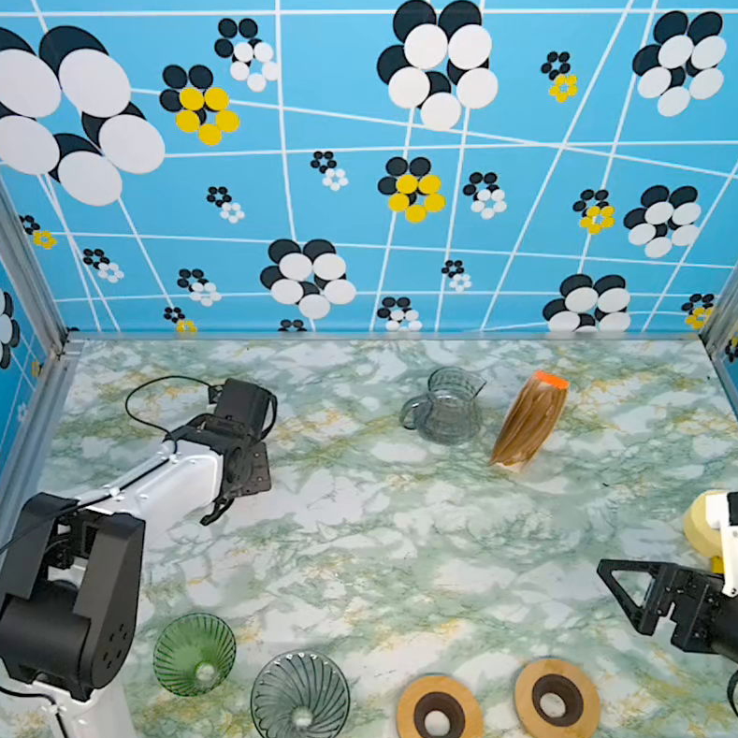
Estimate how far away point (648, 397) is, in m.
1.144
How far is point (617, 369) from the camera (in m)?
1.180
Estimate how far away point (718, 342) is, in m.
1.243
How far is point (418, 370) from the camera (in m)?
1.183
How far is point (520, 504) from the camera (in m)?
1.016
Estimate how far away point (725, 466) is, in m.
1.052
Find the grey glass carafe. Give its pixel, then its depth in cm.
(449, 412), 103.6 cm
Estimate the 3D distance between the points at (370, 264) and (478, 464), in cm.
38.0
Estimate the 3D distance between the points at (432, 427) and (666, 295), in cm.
50.8
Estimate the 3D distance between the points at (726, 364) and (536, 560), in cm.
58.8
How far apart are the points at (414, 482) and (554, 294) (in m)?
0.438
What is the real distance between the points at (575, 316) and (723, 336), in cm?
26.0
